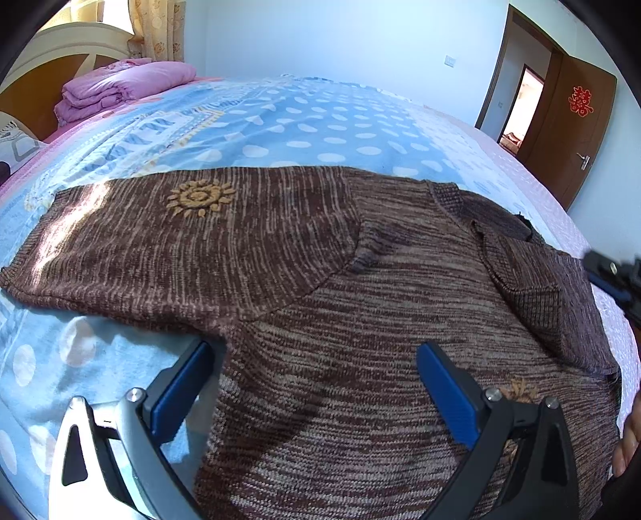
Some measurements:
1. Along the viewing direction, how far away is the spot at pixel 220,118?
Approx. 30.6 cm.
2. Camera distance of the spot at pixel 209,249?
Approx. 13.3 cm.
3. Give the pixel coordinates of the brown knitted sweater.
360,328
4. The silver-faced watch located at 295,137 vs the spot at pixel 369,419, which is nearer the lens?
I don't see a silver-faced watch.
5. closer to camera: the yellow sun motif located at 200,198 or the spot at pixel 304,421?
The spot at pixel 304,421.
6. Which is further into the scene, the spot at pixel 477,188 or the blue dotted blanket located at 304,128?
The blue dotted blanket located at 304,128.
